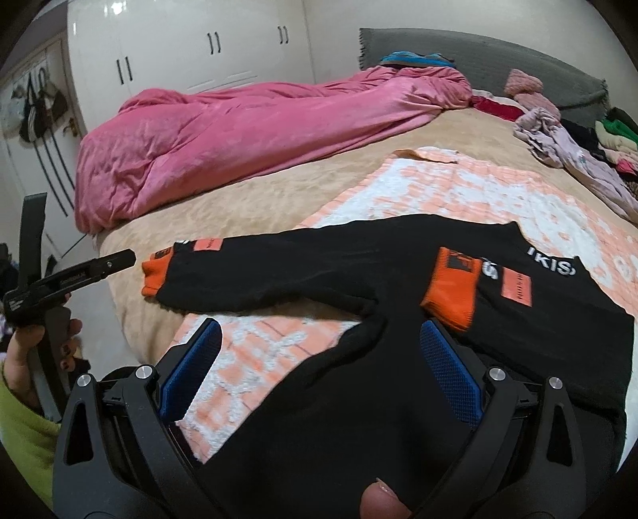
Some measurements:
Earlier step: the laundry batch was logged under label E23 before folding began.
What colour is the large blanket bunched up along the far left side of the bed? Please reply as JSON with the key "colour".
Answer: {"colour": "pink"}
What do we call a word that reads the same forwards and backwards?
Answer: A word that reads the same in both directions is called a palindrome.
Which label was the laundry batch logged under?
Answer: E23
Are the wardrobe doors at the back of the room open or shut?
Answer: Shut
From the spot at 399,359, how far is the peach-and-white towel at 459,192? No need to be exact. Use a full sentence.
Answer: The distance from the spot at 399,359 to the peach-and-white towel at 459,192 is 0.34 m.
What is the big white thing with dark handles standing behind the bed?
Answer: A wardrobe
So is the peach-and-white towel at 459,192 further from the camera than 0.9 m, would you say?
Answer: no
